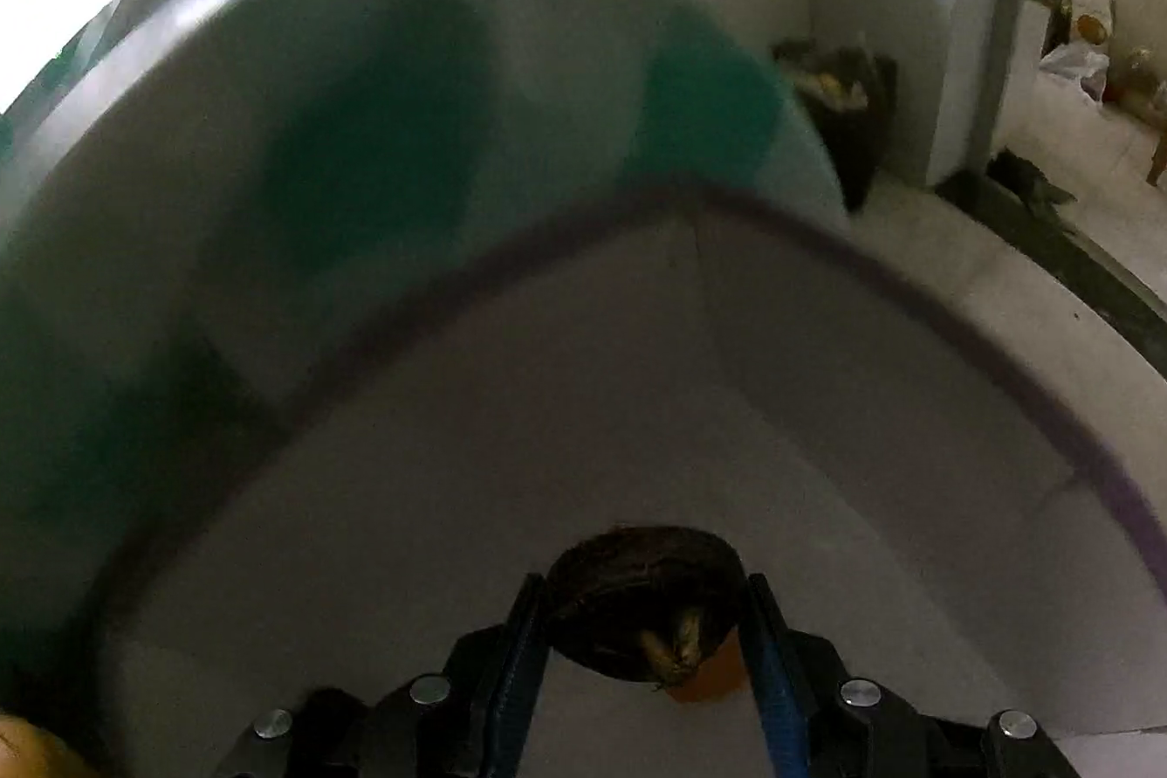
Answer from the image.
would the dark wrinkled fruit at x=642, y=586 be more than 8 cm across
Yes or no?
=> No
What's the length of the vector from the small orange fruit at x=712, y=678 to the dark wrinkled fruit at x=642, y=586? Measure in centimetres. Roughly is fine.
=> 11 cm
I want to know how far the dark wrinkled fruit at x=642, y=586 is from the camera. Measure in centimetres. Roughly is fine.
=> 10 cm
